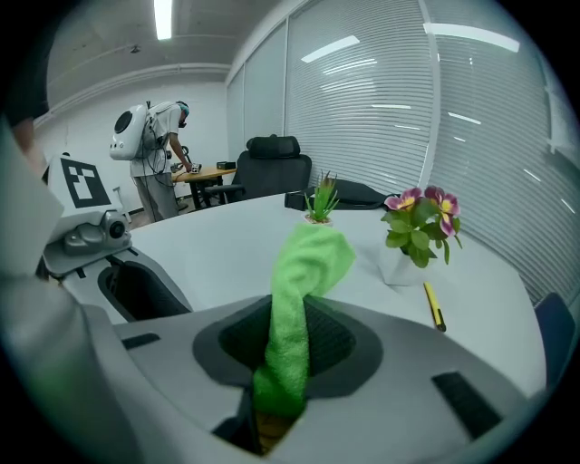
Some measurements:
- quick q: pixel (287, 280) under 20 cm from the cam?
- yep
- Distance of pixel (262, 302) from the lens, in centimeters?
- Somewhere near 10 cm.
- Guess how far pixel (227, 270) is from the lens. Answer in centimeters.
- Its depth is about 20 cm.
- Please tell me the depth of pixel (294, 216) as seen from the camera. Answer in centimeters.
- Roughly 38 cm.
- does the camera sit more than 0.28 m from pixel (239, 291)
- nope
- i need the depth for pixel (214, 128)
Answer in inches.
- Looks like 90 in.
